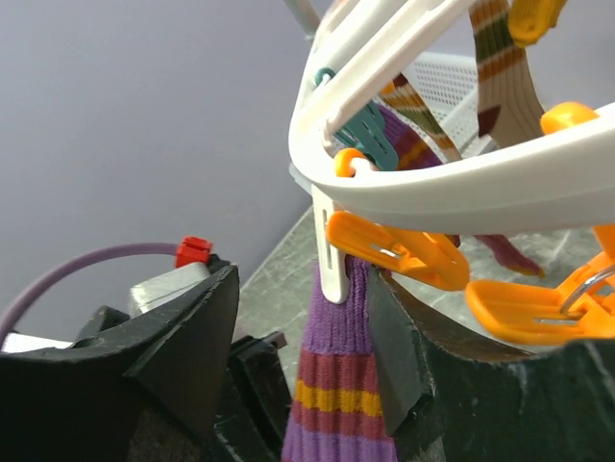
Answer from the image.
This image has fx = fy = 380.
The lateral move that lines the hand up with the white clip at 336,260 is 1.4 centimetres right.
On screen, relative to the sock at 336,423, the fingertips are higher.
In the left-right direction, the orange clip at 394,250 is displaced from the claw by 3.5 centimetres right.
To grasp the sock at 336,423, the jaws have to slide right.
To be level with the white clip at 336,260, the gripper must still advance 0.6 centimetres.
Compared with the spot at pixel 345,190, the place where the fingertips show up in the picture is lower.
